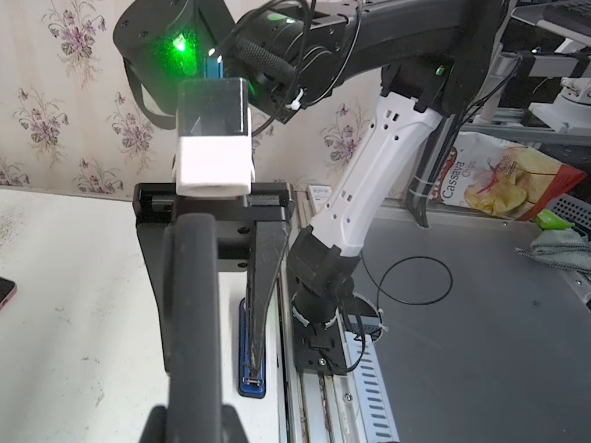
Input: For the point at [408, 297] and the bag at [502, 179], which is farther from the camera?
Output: bag at [502, 179]
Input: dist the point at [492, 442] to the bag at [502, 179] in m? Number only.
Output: 0.493
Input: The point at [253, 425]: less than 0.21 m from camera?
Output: Nope.
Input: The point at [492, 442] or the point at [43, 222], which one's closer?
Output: point at [492, 442]
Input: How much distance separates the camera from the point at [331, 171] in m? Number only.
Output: 0.904
